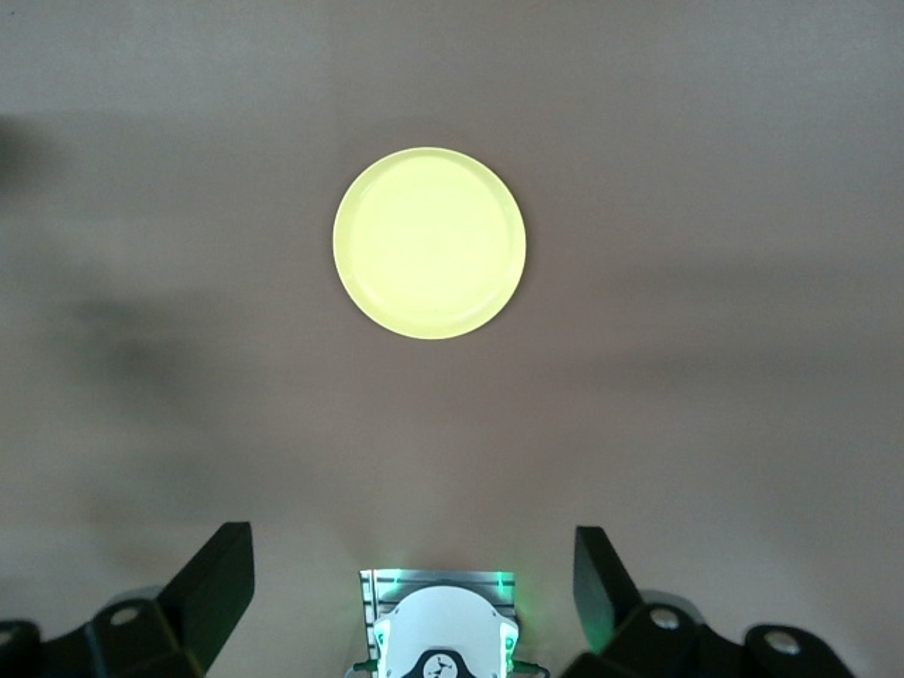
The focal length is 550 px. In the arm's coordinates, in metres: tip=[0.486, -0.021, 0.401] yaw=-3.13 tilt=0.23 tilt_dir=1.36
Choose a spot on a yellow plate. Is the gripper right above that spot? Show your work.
Yellow plate: pixel (428, 232)
Going straight down, the gripper lands at: (460, 266)
Gap right in the picture ≈ -0.031 m
Gap up in the picture ≈ 0.034 m
Picture right, in the arm's axes = (cos(yaw), sin(yaw)) = (cos(-3.13), sin(-3.13)) = (-1.000, -0.012)
Picture up, in the arm's axes = (-sin(yaw), cos(yaw)) = (0.012, -1.000)
Move = gap right × picture right + gap up × picture up = -0.031 × (-1.000, -0.012) + 0.034 × (0.012, -1.000) = (0.031, -0.034) m
Goal = tip + move = (0.486, -0.021) + (0.031, -0.034) = (0.517, -0.055) m
Length of the move = √(0.031² + (-0.034)²) = 0.046 m
Lined up (within 0.02 m)? 0.046 ≥ 0.02, so no
